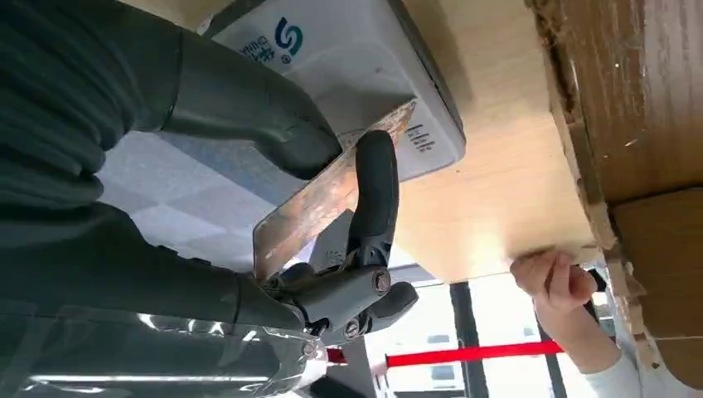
pixel x=231, y=264 distance to camera (meters) ... 2.77
